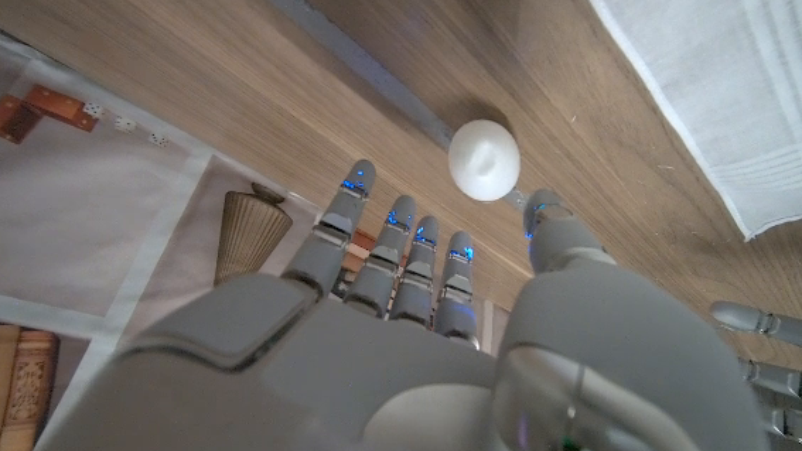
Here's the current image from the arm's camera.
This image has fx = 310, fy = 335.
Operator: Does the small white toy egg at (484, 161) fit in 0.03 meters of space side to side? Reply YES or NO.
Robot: NO
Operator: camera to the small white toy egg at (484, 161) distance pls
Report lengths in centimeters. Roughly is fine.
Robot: 18
